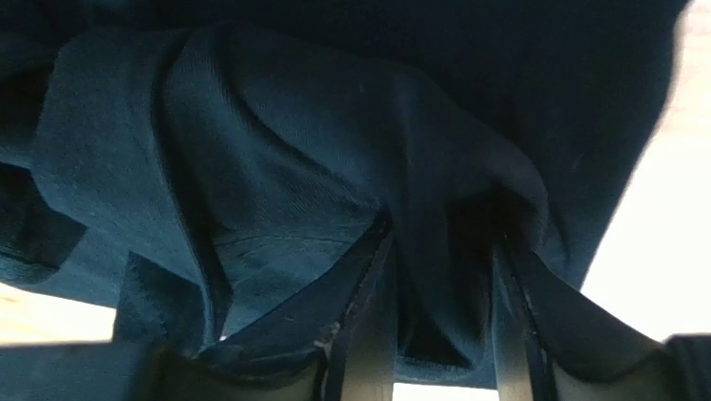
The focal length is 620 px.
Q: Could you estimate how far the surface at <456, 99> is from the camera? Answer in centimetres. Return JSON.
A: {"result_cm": 14.5}
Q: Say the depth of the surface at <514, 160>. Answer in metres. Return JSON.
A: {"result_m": 0.137}
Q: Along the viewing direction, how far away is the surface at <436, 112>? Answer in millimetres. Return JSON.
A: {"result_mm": 134}
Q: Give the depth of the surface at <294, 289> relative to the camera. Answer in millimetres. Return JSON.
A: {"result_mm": 181}
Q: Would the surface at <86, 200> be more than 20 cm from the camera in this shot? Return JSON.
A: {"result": false}
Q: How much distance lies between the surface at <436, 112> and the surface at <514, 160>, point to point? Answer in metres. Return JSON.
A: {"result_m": 0.021}
